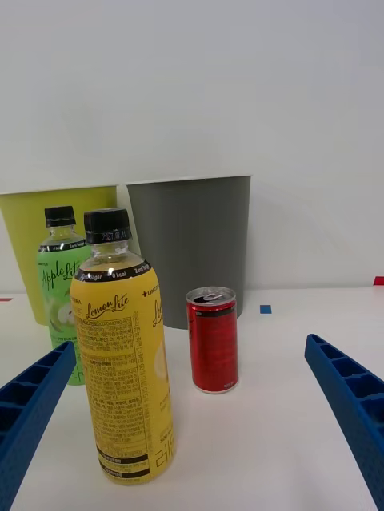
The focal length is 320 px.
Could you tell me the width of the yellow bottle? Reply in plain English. 2.3 inches or so.
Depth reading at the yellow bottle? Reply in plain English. 8.3 inches or so.
